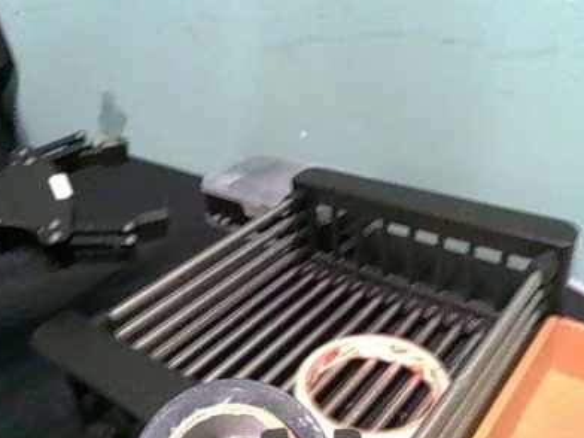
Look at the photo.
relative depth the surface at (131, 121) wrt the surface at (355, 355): 41.2 centimeters
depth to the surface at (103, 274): 53.4 centimeters
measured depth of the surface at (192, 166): 74.4 centimeters
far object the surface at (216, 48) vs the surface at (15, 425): the surface at (216, 48)
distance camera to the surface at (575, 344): 35.7 centimeters
